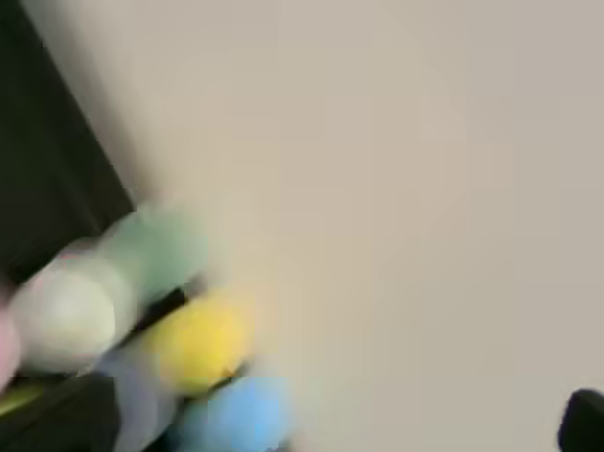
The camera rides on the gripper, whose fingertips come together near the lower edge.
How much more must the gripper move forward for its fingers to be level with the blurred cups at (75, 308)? 8.7 in.
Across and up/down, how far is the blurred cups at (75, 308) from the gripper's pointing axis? Left by 7.6 in, down by 4.5 in.
